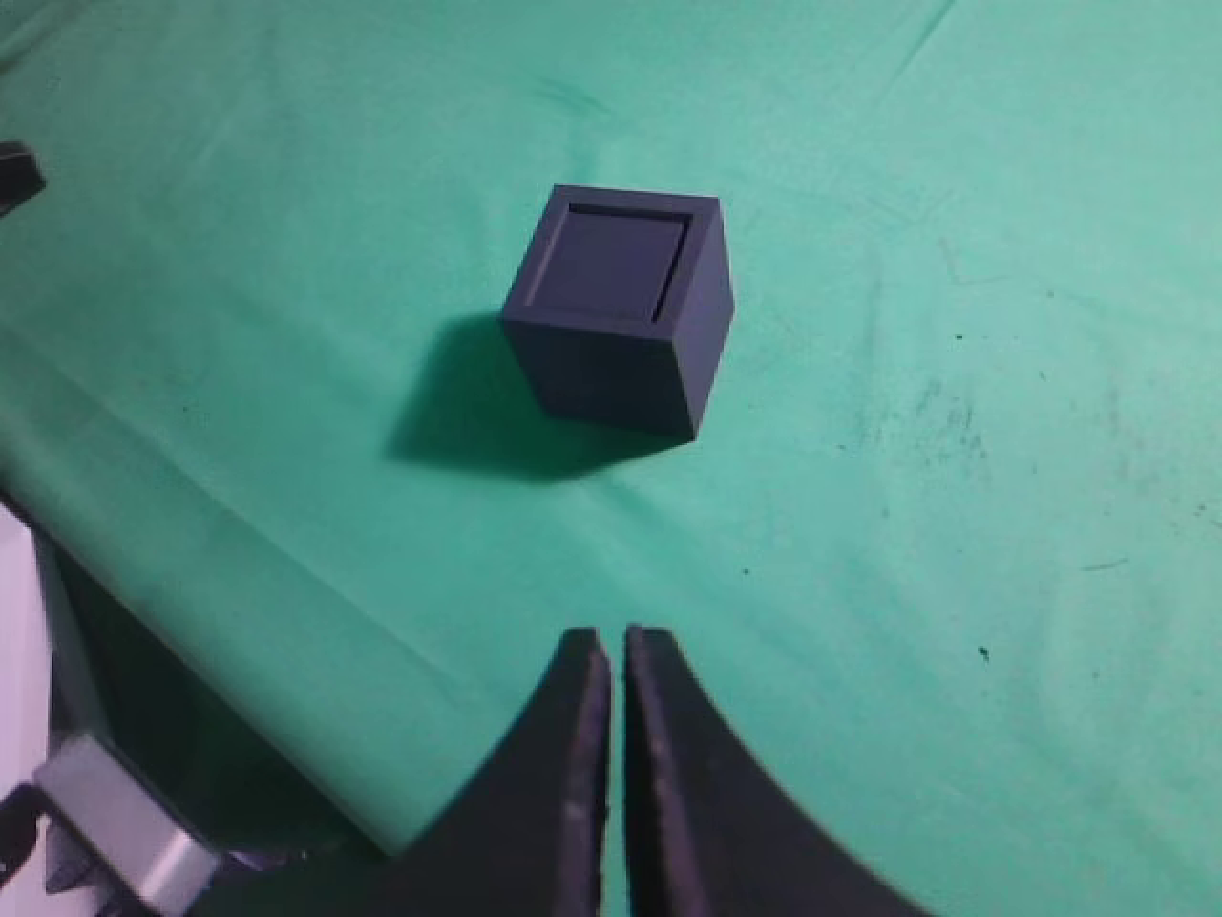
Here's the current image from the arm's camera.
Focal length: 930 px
- What is the depth value of the cube groove seen at 611,264? A rough figure will do.
- Approximately 41 cm.
- How far should the jaws open to grab the cube groove seen at 611,264? A rough figure will do.
- It measures about 5 cm.
